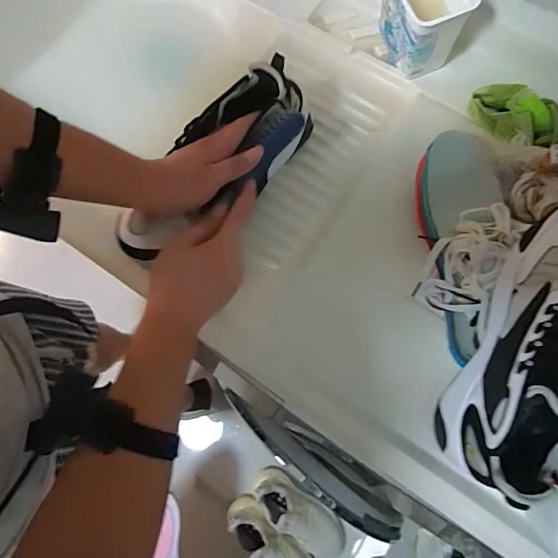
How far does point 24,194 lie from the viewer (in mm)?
388

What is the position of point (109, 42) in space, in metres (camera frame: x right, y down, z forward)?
(-0.328, -0.461, 0.783)

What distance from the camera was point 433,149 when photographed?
0.503m

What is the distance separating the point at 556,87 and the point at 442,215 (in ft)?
0.856

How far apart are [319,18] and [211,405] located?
1.139 meters

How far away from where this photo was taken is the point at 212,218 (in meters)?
0.438

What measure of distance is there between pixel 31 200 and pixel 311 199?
318mm

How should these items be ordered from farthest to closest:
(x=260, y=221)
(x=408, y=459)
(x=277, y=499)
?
(x=277, y=499) > (x=260, y=221) > (x=408, y=459)

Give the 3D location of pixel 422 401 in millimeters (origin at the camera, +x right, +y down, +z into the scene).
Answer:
(162, 136, 480)

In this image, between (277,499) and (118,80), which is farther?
(277,499)

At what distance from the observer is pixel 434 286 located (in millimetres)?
471

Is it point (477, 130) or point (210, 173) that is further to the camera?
point (477, 130)

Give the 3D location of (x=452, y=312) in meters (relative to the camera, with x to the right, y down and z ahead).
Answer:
(0.196, 0.037, 0.468)

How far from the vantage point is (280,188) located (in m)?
0.550

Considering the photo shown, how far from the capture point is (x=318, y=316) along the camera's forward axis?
52.6 centimetres

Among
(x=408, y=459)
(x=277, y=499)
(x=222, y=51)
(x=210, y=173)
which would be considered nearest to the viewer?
(x=210, y=173)

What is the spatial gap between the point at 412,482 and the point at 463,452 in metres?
0.087

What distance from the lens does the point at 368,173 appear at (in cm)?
55.9

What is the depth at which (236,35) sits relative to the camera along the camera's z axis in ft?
2.550

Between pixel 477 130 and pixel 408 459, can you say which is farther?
pixel 477 130

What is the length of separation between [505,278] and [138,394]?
384 millimetres

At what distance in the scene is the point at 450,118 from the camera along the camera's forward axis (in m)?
0.553

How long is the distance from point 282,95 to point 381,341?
0.312m
